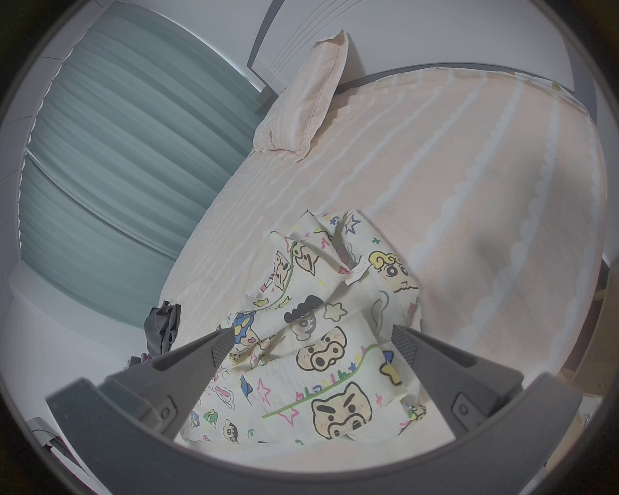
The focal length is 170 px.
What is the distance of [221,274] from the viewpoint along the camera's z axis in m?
0.394

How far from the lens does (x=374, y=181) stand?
0.215 m

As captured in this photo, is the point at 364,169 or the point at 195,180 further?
the point at 195,180

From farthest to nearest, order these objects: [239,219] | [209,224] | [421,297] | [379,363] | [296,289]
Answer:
[209,224]
[239,219]
[296,289]
[421,297]
[379,363]

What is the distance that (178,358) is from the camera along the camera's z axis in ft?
0.150

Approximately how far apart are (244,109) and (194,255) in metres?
1.306

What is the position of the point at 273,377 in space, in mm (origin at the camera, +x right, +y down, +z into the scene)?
(-35, 126, 136)

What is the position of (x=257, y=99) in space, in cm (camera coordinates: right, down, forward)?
(-45.5, -129.0, 111.8)

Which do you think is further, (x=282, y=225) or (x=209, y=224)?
(x=209, y=224)

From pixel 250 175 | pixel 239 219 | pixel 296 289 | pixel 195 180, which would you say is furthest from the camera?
pixel 195 180

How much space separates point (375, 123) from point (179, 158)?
60.69 inches

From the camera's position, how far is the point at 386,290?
0.406 ft

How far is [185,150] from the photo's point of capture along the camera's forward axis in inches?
41.96

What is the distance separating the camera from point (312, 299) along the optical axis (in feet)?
0.510

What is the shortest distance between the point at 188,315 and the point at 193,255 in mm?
396

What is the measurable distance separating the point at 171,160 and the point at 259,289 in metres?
1.550

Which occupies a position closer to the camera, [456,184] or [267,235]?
[456,184]

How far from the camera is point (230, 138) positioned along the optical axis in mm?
1210

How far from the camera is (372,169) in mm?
227

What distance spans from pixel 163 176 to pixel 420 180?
1.734 m

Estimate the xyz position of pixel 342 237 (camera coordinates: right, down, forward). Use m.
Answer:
(0.040, -0.013, 0.200)

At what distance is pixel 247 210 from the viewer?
1.541ft

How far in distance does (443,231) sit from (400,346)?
11.9 centimetres
